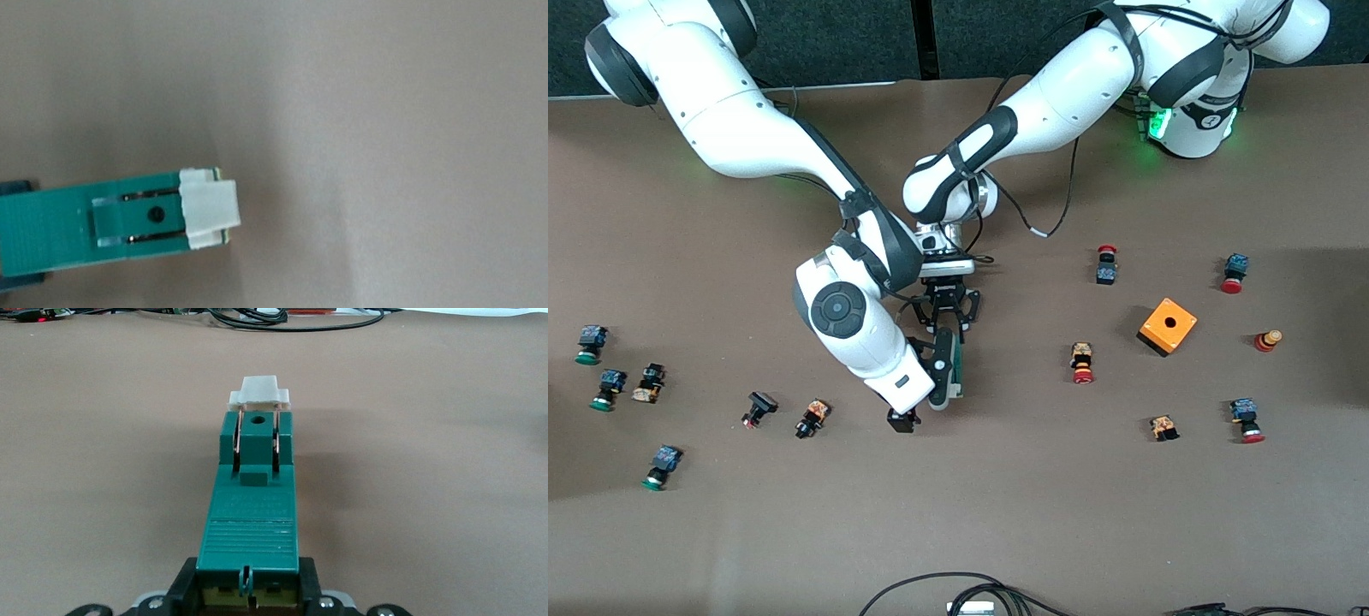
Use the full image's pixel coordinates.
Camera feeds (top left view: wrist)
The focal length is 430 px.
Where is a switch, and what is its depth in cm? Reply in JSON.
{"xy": [82, 224], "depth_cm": 22.6}
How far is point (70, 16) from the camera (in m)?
0.260
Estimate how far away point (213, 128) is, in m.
0.263
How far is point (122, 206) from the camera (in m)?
0.215
